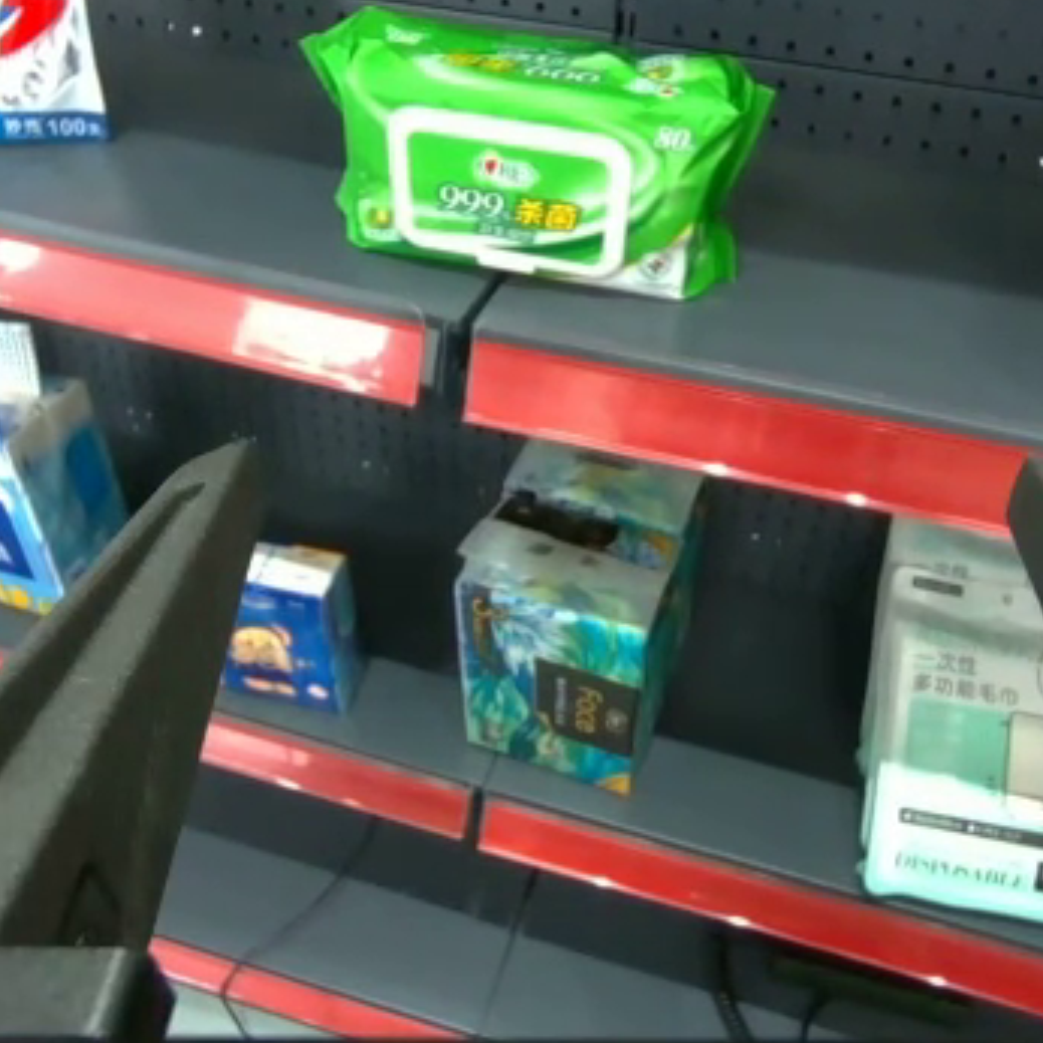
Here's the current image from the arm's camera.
required jaw opening for the green packet = 4.3 in
the green packet longest visible dimension = 7.1 in
distance camera to the tissue pack at pixel (290,661) = 27.8 in
3D distance between the green packet at pixel (547,149) and the tissue pack at pixel (290,661) = 16.6 in
